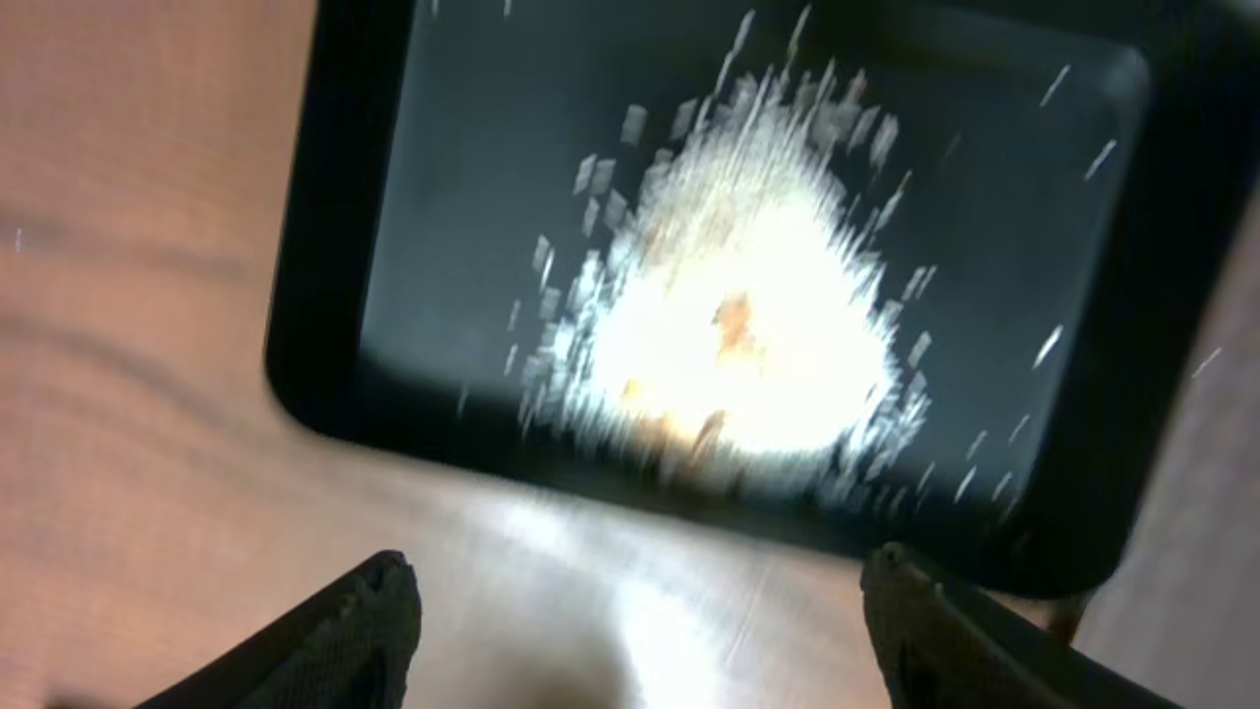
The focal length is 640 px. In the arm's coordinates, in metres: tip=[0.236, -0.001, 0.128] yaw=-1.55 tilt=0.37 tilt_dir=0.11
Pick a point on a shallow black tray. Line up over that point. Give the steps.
Shallow black tray: pixel (465, 99)
Spot straight below the gripper: (645, 416)
Gap right in the picture ≈ -0.063 m
Gap up in the picture ≈ 0.109 m
Picture right, in the arm's axes = (cos(yaw), sin(yaw)) = (cos(-1.55), sin(-1.55)) = (0.021, -1.000)
Picture up, in the arm's axes = (-sin(yaw), cos(yaw)) = (1.000, 0.021)
Move = gap right × picture right + gap up × picture up = -0.063 × (0.021, -1.000) + 0.109 × (1.000, 0.021) = (0.108, 0.065) m
Target = tip + move = (0.236, -0.001) + (0.108, 0.065) = (0.344, 0.064) m
Length of the move = √(0.108² + 0.065²) = 0.126 m
Lined up before the move (within 0.02 m)? 0.126 ≥ 0.02, so no
